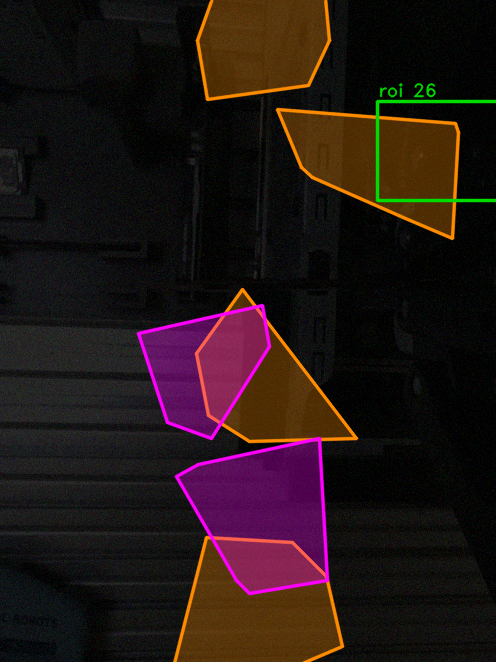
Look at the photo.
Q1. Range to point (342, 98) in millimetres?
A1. 206 mm

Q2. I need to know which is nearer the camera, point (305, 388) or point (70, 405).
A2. Point (305, 388)

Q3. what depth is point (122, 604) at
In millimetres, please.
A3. 373 mm

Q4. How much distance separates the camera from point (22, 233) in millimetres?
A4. 349 mm

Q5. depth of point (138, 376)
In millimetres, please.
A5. 369 mm

